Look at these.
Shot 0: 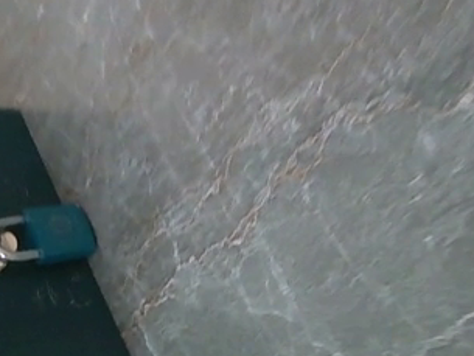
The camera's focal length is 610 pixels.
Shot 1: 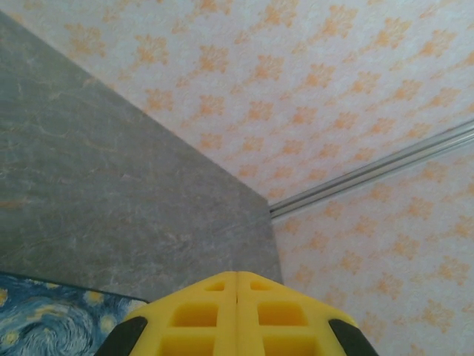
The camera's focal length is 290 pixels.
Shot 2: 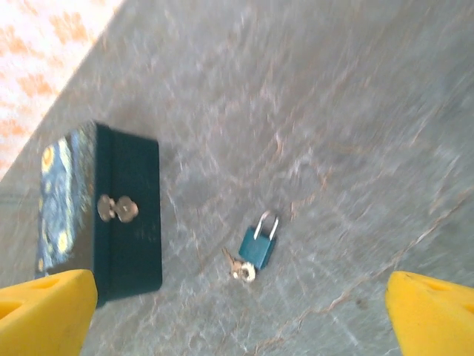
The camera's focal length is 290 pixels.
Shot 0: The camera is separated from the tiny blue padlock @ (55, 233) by 24.3 centimeters.
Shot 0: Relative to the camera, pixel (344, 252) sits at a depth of 17.8 centimeters.
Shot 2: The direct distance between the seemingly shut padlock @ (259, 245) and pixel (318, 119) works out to 10.5 centimeters.
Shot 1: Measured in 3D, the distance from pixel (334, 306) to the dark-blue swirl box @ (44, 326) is 63.1 centimeters.
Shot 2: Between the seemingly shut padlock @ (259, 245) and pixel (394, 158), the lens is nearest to pixel (394, 158).
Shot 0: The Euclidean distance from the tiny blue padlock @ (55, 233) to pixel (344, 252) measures 12.2 centimeters.
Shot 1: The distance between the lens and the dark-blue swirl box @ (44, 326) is 20.3 centimeters.
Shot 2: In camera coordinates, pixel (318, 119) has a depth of 21.6 centimeters.
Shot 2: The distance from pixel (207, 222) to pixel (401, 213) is 16.2 centimeters.
